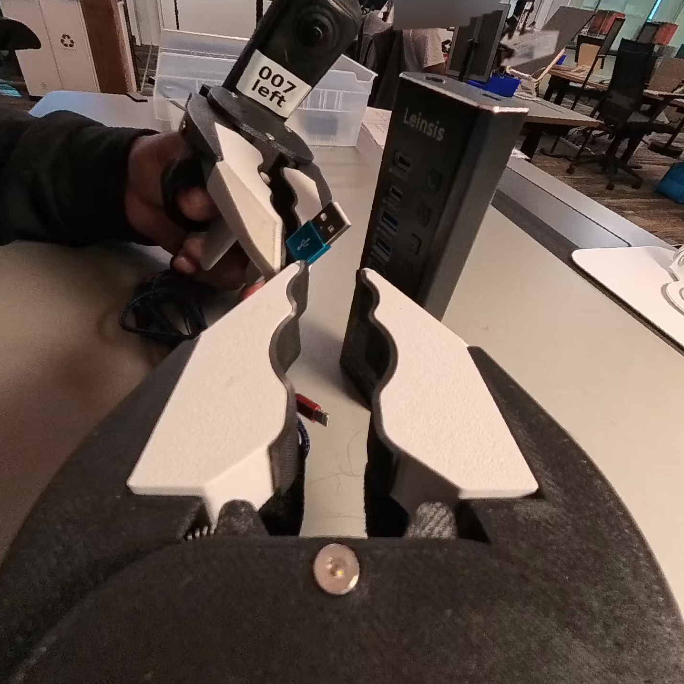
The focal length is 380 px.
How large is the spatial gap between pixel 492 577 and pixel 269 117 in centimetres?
26.3

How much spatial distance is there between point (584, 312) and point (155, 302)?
0.349m

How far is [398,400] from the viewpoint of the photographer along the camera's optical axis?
0.083 m

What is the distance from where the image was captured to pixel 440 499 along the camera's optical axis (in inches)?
2.68

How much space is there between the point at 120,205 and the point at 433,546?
30.3 cm

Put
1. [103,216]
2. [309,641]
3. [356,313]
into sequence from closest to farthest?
1. [309,641]
2. [356,313]
3. [103,216]

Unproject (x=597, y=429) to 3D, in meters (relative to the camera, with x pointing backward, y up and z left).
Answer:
(-0.248, -0.052, -0.159)

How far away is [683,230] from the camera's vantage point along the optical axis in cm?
293.2

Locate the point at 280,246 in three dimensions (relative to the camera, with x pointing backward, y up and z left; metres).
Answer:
(-0.155, 0.041, 0.025)

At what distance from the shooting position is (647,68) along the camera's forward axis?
2.878m

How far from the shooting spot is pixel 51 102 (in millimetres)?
519

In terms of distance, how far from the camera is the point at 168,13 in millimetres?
4517

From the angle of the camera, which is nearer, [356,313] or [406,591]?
[406,591]

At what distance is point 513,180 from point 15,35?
0.718 metres

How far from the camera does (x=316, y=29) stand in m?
0.198

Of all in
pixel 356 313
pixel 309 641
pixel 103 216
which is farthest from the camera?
pixel 103 216

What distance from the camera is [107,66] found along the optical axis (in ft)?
7.230

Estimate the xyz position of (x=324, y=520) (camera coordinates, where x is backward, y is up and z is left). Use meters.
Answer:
(-0.185, -0.080, 0.008)

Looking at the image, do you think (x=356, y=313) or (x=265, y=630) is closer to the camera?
(x=265, y=630)

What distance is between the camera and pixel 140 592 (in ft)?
0.168

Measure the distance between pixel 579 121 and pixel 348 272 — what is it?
2.583m

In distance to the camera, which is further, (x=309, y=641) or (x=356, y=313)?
(x=356, y=313)

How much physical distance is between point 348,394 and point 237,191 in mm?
132
